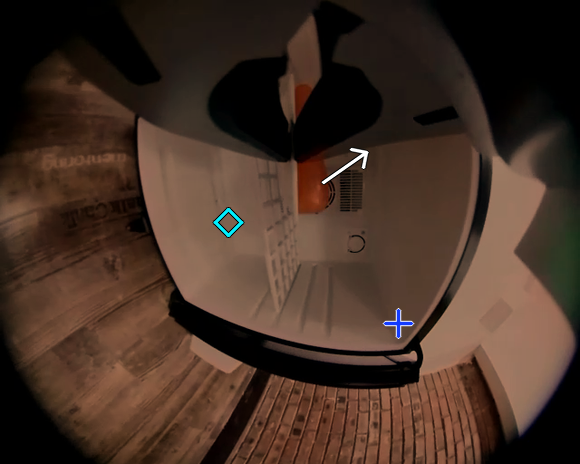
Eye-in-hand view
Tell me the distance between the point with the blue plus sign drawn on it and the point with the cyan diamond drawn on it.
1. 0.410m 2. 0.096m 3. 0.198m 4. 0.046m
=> 1. 0.410m
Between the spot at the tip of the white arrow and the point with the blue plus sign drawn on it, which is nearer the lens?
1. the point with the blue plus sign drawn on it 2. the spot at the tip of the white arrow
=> 1. the point with the blue plus sign drawn on it
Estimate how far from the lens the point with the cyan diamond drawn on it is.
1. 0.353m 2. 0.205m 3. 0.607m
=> 1. 0.353m
